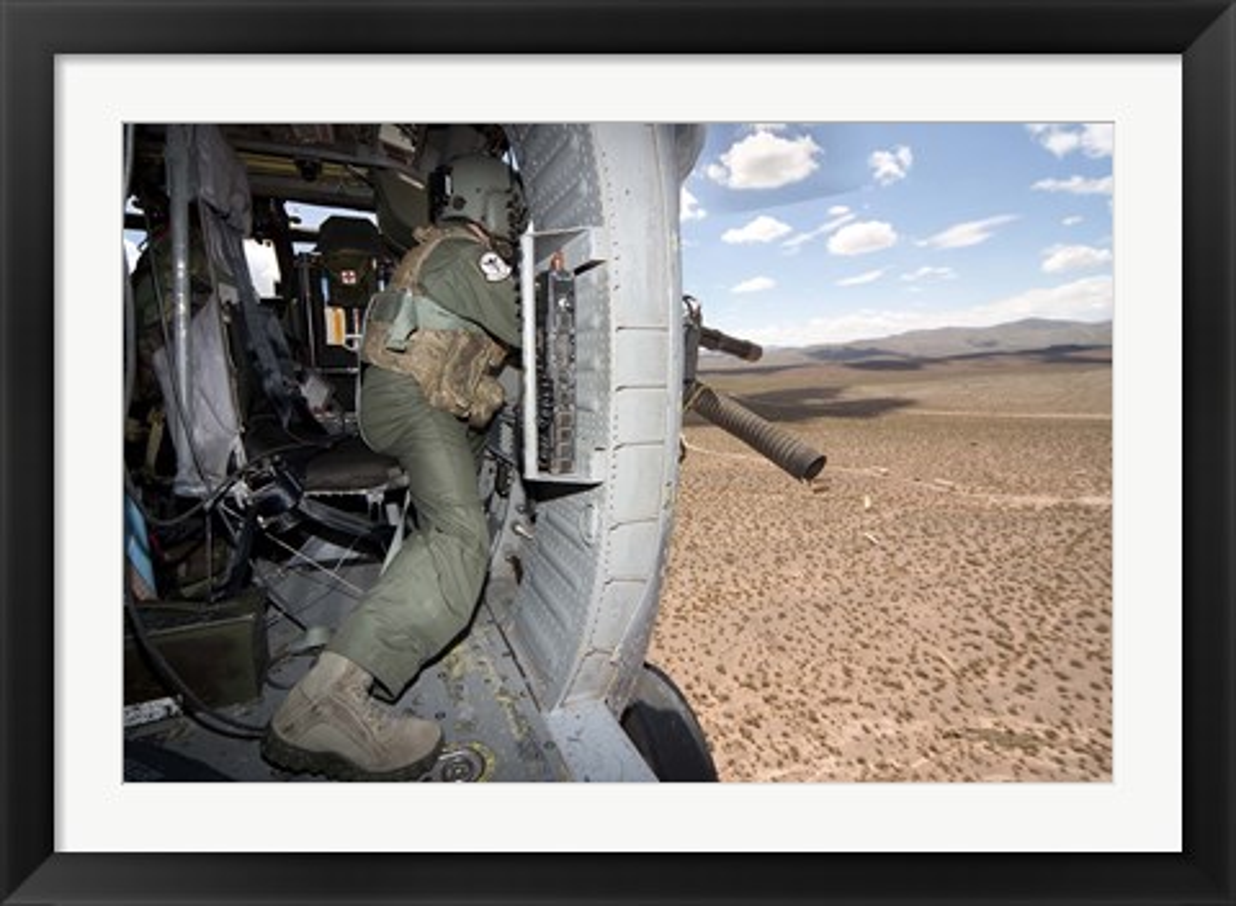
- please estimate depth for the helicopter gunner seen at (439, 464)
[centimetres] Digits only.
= 172.7
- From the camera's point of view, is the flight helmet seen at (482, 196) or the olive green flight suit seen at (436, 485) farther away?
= flight helmet
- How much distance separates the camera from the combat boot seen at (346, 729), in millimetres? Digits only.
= 1493
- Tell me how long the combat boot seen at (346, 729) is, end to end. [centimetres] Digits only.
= 33.6
